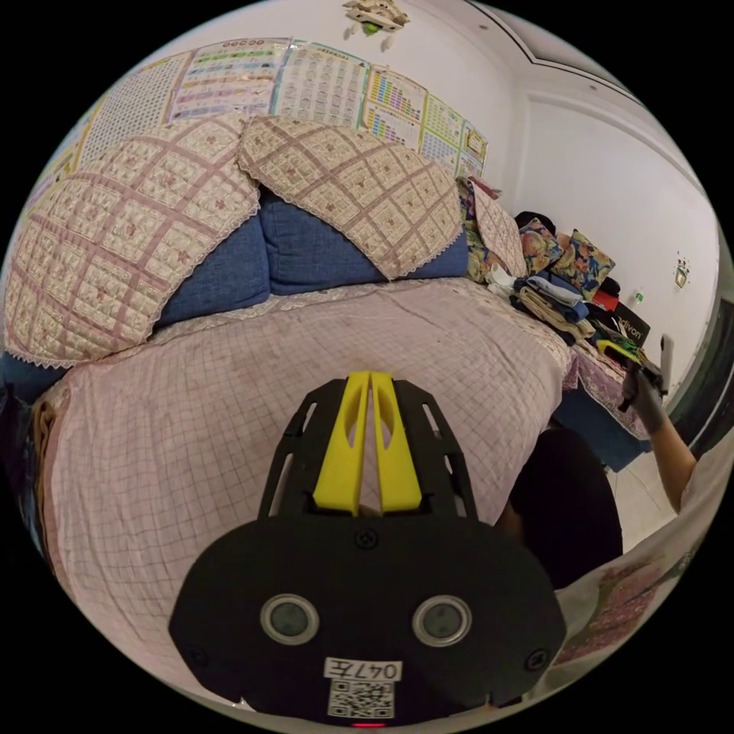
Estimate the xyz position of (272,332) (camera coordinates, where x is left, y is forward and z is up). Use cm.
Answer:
(23.4, 48.4, 9.8)

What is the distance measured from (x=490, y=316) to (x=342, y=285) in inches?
24.31

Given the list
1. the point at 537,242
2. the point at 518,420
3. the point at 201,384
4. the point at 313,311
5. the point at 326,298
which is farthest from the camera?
the point at 537,242

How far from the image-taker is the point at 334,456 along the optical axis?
0.247 feet

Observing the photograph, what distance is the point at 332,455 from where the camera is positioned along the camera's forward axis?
0.075 metres

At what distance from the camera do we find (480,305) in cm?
88.5

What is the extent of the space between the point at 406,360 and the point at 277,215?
619 mm

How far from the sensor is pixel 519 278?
1013 mm

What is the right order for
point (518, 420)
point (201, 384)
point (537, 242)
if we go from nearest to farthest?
1. point (201, 384)
2. point (518, 420)
3. point (537, 242)

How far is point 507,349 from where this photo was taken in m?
0.597

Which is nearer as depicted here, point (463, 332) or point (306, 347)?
point (306, 347)

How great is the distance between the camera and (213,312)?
20.60 inches

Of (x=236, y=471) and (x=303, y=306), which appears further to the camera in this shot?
(x=303, y=306)

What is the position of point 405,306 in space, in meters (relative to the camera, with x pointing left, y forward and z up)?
(-0.125, 0.704, 0.224)

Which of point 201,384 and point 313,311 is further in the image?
point 313,311

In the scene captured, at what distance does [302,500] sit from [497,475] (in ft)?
1.182

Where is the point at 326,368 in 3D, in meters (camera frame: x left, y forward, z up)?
(0.084, 0.413, 0.008)

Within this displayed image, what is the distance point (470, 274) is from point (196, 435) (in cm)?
158.7

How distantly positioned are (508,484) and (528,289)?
3.697ft

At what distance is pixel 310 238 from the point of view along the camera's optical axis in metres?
0.608

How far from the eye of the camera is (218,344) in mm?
419

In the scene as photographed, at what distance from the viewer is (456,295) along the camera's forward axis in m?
0.910

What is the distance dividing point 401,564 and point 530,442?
0.495 m
